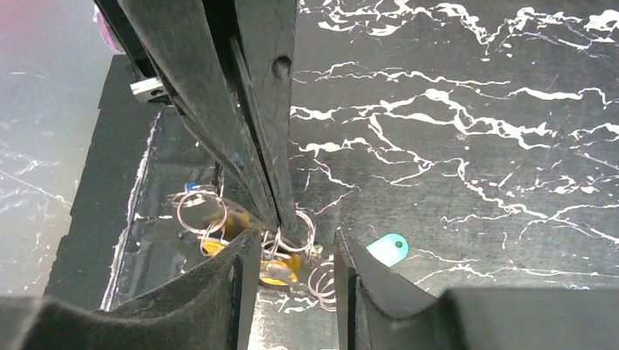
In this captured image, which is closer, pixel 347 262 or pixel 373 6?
pixel 347 262

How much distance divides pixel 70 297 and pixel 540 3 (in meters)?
0.51

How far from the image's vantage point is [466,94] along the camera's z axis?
13.68 inches

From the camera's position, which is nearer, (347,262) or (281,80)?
(347,262)

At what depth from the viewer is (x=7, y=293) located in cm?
29.9

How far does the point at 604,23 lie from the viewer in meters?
0.37

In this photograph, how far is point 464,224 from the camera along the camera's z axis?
30.0 cm

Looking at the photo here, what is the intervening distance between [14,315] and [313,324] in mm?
265

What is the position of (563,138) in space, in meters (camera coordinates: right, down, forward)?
(0.220, -0.031, 0.325)

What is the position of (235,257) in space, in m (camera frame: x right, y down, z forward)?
(-0.021, 0.023, 0.107)

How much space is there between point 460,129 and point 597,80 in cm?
14.0

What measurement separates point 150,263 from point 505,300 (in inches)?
12.37

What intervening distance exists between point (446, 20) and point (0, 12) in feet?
1.56

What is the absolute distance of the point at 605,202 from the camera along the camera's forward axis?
30.0cm

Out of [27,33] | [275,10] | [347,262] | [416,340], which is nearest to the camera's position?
[416,340]

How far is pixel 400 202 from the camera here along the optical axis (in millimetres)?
310

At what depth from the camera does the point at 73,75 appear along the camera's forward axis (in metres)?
0.38

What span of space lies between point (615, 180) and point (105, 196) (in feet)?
1.41

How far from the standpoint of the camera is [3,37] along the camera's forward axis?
0.41 metres

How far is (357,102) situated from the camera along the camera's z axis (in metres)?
0.35

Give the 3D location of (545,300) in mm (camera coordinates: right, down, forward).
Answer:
(21, 11, 33)

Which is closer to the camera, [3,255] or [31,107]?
[3,255]

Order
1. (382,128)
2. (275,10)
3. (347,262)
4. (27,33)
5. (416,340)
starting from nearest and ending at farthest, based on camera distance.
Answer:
(416,340) < (347,262) < (275,10) < (382,128) < (27,33)
